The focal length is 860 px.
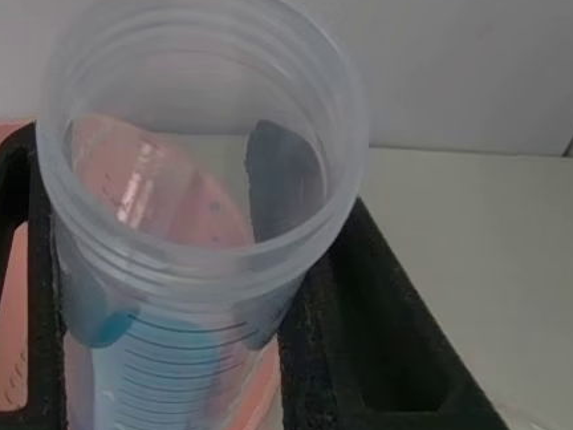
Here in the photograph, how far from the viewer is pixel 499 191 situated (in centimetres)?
40.9

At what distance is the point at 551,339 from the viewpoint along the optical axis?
0.369 m

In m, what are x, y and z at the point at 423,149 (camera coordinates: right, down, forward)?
(0.060, -0.031, 0.417)

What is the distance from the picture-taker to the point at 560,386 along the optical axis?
0.356 meters

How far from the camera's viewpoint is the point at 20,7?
1.084 ft

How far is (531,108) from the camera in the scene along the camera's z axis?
15.70 inches

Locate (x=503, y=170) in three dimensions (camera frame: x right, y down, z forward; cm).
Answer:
(9.4, -2.1, 41.7)

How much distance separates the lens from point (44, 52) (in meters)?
0.351

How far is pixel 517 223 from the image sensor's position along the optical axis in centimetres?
40.0

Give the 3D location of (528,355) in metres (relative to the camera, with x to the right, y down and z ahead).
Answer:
(0.089, 0.053, 0.362)

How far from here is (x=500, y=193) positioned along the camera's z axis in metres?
0.408

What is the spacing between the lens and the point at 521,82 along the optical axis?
386mm
